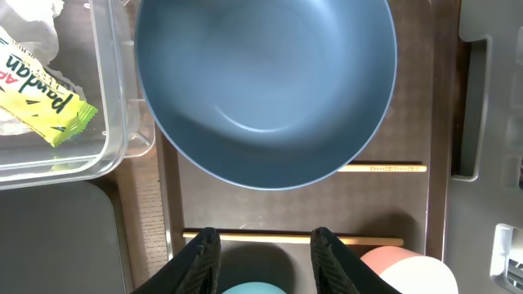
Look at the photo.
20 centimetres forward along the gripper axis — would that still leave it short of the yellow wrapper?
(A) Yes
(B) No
B
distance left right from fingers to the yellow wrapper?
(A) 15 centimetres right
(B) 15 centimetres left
B
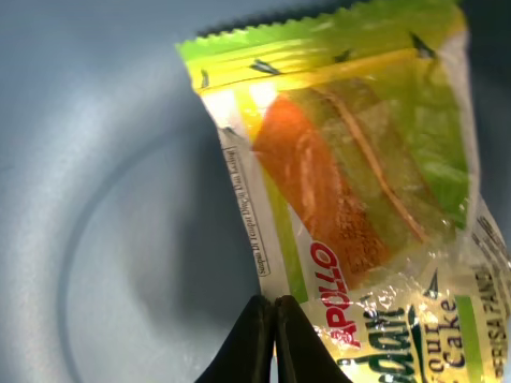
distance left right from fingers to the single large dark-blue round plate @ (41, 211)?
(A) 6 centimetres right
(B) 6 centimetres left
B
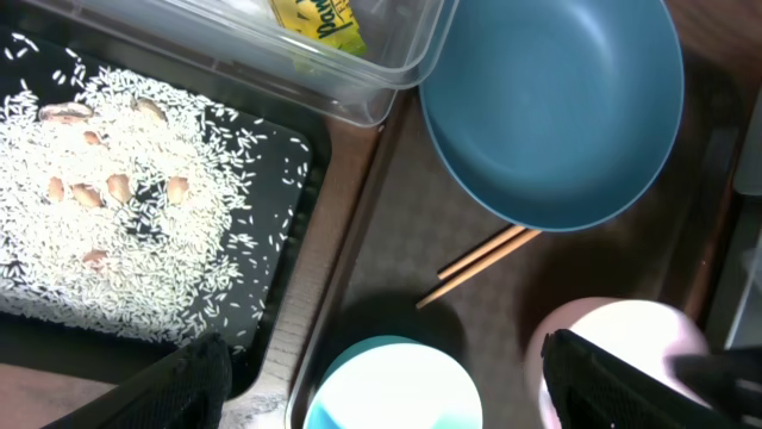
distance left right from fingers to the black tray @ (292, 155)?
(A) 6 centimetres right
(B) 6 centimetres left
B
